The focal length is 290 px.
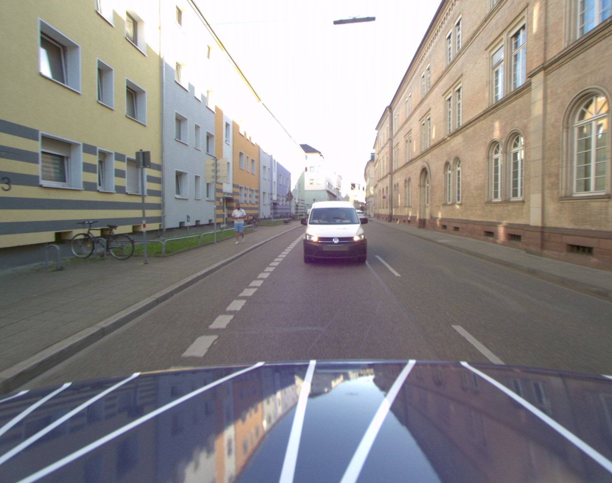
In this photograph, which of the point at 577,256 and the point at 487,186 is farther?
the point at 487,186

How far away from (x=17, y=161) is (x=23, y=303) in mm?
3831

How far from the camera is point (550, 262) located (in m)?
8.52

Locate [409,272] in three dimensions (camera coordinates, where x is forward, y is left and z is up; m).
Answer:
(7.81, -2.77, -0.79)

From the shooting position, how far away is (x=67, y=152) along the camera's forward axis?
328 inches

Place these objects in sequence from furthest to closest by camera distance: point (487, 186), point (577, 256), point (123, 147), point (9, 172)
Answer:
point (487, 186) → point (123, 147) → point (577, 256) → point (9, 172)

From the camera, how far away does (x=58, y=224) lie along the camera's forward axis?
26.0 ft

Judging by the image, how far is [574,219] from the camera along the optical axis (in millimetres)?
7790

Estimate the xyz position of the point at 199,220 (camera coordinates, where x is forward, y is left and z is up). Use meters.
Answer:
(16.41, 5.89, 1.21)

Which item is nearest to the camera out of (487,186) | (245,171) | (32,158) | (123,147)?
(32,158)

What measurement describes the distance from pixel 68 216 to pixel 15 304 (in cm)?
409

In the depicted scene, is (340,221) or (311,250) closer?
(311,250)

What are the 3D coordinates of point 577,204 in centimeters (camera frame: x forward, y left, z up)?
(757, -726, 101)

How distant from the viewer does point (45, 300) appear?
5.23 metres

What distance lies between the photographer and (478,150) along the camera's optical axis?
13.6m

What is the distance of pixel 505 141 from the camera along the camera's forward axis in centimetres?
1126

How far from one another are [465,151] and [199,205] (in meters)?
14.7

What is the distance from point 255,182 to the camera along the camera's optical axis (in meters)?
27.3

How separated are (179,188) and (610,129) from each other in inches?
634

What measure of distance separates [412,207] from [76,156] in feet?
78.2

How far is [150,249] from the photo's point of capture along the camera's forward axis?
32.9ft

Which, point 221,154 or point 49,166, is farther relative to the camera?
point 221,154

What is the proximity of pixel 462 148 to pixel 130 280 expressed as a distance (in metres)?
16.1
